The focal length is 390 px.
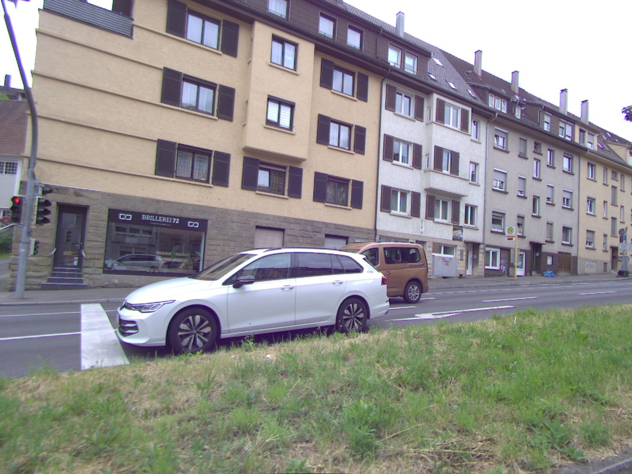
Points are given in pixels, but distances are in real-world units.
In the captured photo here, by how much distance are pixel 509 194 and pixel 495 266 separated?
541cm

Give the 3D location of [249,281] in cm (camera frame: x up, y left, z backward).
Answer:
(-62, 97, -568)

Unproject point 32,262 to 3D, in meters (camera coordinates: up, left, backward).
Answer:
(-0.90, 10.30, -14.06)

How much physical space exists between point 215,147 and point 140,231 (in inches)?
251

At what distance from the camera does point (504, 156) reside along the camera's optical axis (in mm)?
29371

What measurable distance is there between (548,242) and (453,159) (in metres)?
13.3

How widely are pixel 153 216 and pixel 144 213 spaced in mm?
339

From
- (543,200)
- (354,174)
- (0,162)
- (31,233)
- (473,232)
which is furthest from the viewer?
(0,162)

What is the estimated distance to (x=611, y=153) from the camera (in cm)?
4110

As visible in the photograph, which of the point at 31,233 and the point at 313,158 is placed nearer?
the point at 31,233

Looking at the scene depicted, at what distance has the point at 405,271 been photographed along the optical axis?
11.6m

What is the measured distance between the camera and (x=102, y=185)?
15.4 meters

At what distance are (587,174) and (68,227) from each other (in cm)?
4124

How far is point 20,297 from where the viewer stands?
36.9 ft

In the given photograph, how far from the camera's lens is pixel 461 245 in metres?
26.4

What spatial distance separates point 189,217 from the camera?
17114 mm

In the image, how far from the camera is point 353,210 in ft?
71.5

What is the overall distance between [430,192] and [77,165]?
1944 centimetres

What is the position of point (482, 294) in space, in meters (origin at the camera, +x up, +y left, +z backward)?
(-1.89, -5.65, -13.27)

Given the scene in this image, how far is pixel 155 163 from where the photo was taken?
645 inches

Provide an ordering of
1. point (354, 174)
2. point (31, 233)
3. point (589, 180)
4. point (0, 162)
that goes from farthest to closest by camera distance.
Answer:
point (0, 162), point (589, 180), point (354, 174), point (31, 233)

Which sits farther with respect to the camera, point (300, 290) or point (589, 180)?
point (589, 180)

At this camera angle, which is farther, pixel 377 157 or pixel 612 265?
pixel 612 265
